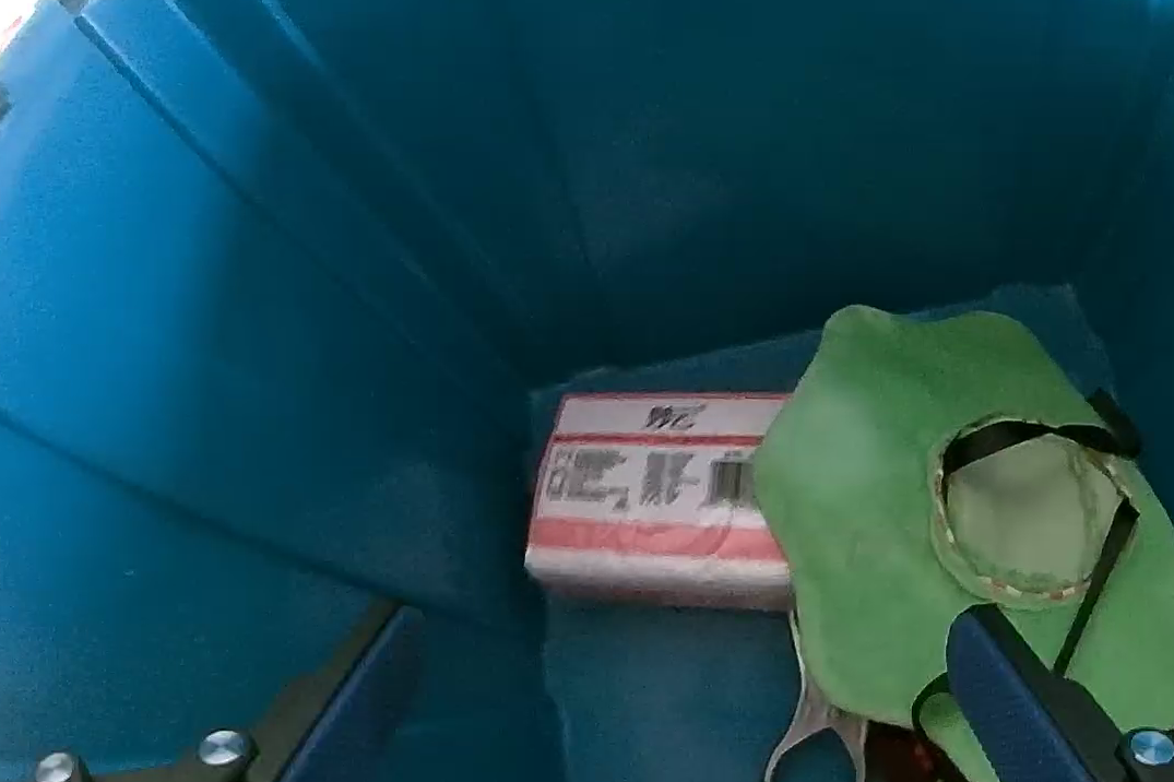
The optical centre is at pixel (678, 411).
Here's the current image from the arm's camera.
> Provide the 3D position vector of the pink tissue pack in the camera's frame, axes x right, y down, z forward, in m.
(-0.010, 0.037, 0.277)
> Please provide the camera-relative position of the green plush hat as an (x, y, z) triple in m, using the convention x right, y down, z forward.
(0.109, 0.048, 0.246)
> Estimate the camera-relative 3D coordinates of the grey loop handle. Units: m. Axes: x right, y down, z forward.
(0.058, 0.151, 0.257)
